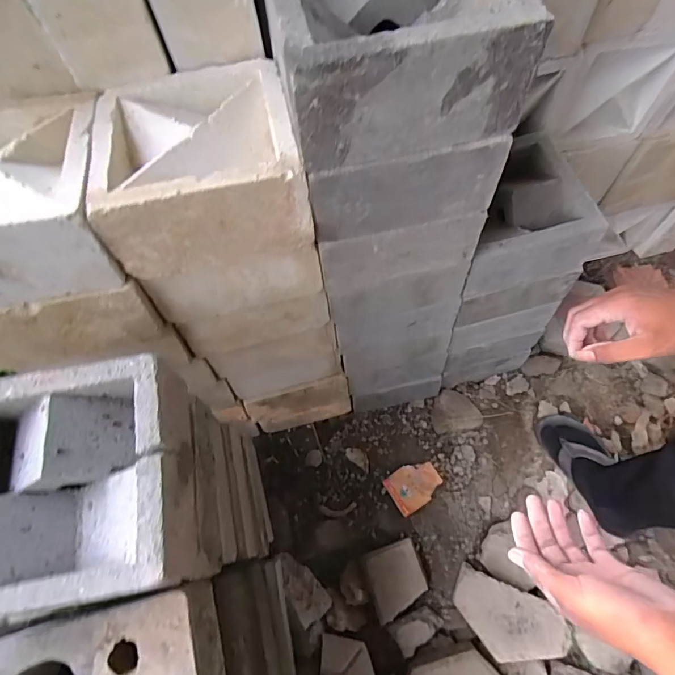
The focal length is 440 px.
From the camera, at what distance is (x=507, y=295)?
71.2cm

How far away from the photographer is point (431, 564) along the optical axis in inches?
34.52

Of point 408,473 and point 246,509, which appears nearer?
point 246,509

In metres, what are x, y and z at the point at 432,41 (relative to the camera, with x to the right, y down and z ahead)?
(0.069, -0.214, 0.321)

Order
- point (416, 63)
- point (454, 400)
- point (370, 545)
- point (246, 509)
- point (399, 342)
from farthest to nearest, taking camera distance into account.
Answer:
point (454, 400)
point (370, 545)
point (399, 342)
point (246, 509)
point (416, 63)

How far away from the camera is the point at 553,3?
55.5 centimetres

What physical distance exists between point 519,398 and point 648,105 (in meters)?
0.614

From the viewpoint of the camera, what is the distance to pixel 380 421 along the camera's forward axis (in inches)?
39.48

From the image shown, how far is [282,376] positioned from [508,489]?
0.545 meters

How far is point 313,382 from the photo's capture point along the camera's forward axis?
0.837 metres

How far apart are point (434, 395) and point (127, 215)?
0.786 meters

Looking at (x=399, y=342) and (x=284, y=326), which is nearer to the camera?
(x=284, y=326)

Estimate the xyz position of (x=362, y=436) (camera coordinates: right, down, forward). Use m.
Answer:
(0.055, 0.220, 0.988)

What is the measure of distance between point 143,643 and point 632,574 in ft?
1.438

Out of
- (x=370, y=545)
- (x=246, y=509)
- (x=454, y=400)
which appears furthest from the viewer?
(x=454, y=400)

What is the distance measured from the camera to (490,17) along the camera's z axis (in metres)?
0.339

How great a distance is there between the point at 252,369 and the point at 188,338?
0.155m

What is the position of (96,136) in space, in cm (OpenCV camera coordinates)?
(-23.8, -19.8, 43.9)

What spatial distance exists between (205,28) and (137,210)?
215mm

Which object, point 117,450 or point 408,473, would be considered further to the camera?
point 408,473

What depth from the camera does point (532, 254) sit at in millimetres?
632

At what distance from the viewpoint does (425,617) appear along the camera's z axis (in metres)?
0.820

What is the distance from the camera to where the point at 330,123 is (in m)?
0.363
